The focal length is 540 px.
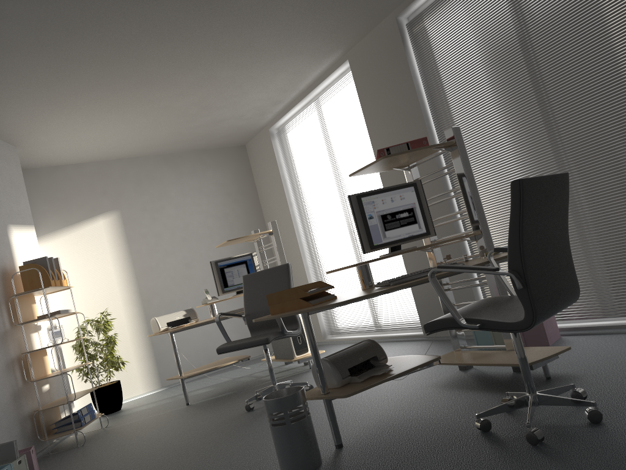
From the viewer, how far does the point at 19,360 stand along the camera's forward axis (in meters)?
4.70

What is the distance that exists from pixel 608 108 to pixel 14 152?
546 centimetres

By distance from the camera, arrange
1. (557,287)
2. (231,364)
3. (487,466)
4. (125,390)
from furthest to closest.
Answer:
(125,390), (231,364), (557,287), (487,466)

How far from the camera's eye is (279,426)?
273cm

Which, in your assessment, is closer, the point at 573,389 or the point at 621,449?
the point at 621,449

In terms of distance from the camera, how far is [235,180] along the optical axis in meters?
7.76

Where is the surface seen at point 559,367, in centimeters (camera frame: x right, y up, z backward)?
(144, -78, -318)

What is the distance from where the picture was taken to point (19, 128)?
5.28 meters

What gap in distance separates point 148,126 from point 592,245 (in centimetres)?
466

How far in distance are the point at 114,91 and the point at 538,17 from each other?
143 inches

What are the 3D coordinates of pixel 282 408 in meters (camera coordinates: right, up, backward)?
(-0.14, -0.82, -2.56)

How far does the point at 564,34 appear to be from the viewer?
363 cm

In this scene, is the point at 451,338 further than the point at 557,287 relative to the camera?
Yes

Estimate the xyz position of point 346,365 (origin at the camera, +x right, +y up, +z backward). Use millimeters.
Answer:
(178, -698, -2900)

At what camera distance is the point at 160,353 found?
6811 millimetres

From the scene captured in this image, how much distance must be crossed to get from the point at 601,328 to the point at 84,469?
12.1 feet

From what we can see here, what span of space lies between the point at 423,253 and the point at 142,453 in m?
2.93

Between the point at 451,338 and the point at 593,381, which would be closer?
the point at 593,381

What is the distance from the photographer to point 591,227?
3.72 m

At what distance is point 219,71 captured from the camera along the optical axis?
517 cm

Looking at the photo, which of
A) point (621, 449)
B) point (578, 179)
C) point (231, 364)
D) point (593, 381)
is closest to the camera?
point (621, 449)

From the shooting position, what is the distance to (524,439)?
89.2 inches

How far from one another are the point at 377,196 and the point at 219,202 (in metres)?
4.53
